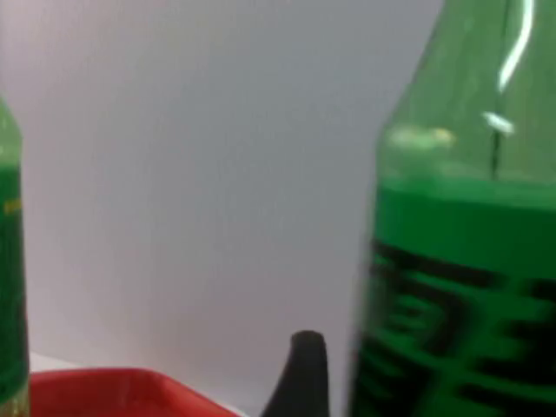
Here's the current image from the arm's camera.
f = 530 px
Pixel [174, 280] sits 33.5 cm from the camera.
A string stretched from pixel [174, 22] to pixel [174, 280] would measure 15.5 cm.
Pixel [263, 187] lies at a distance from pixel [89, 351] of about 18.1 cm.
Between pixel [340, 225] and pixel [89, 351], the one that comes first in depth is pixel [340, 225].
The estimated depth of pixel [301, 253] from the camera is 29.6 cm.
